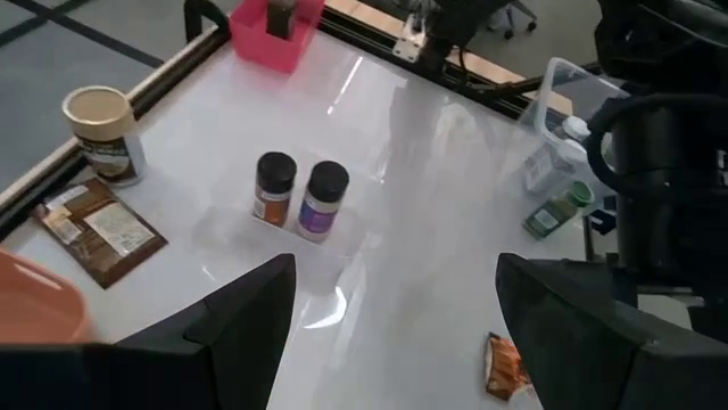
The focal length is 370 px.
Suppose the picture is drawn on a screen starting at its top row. Which shows up first, the purple label at pixel (316, 221) or the tan-capped spice jar at pixel (97, 107)?
the tan-capped spice jar
After a quarter turn clockwise of the image, which of the tan-capped spice jar at pixel (97, 107) or the purple label at pixel (316, 221) lies closer to the left edge?
the purple label
Does dragging the tan-capped spice jar at pixel (97, 107) leftward take it away from the middle of the image?
yes
